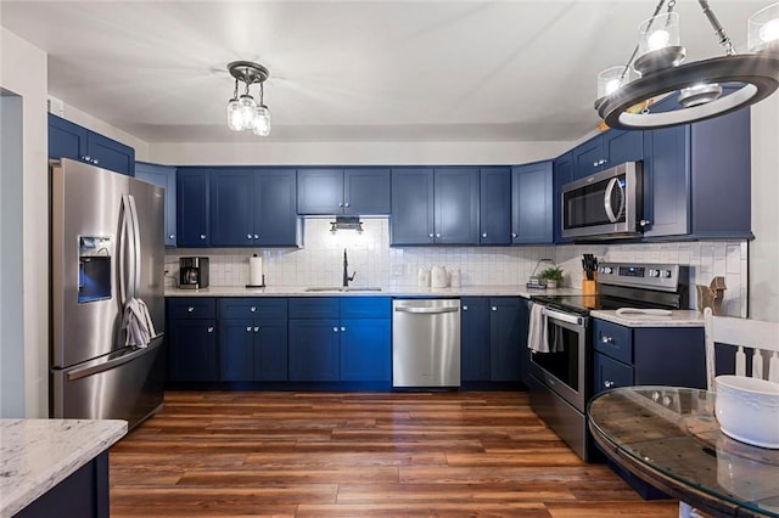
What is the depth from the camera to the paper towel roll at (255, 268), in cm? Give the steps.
Edges: (256, 253), (256, 287)
Real size across the view ≈ 33.9 cm
Size in the image = 287 − 253 = 34 px
Focal length ≈ 410 px
Distance from the camera = focal length × real size / size in the image = 410 × 33.9 / 34 = 408.8 cm
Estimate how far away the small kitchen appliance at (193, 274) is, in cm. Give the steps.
Edges: (193, 256), (193, 288)
Real size across the view ≈ 31.6 cm
Size in the image = 288 − 256 = 32 px
Distance from the camera = focal length × real size / size in the image = 410 × 31.6 / 32 = 404.9 cm
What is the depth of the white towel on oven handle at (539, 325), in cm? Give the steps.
Edges: (538, 303), (538, 352)
Real size across the view ≈ 36.1 cm
Size in the image = 352 − 303 = 49 px
Distance from the camera = focal length × real size / size in the image = 410 × 36.1 / 49 = 302.1 cm
